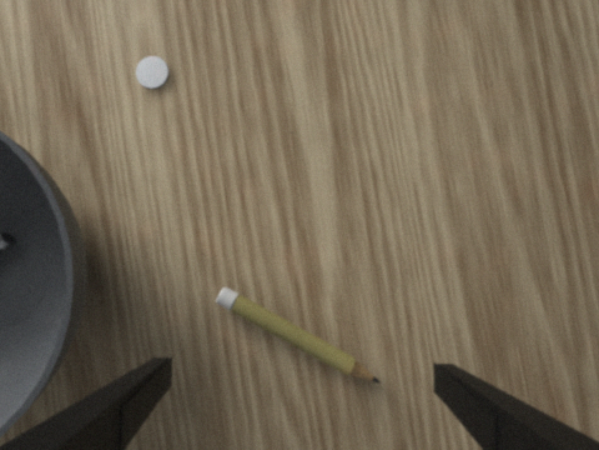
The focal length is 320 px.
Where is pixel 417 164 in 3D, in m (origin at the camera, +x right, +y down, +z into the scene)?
(0.068, -0.035, 0.189)

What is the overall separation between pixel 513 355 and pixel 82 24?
1.049ft

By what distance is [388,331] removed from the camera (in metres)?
0.185

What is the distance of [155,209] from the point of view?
0.189 meters

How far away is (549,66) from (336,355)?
20.4 centimetres

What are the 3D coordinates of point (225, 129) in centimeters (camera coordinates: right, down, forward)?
(-4.5, -5.7, 19.1)

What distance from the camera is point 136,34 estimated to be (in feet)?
0.634

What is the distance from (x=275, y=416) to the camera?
0.184 meters

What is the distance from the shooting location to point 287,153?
0.623 feet

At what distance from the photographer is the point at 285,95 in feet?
0.628

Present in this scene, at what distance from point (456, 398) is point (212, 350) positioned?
13.0 cm

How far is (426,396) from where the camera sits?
0.184m

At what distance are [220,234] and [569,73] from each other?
0.726 feet

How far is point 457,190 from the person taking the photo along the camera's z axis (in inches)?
7.43
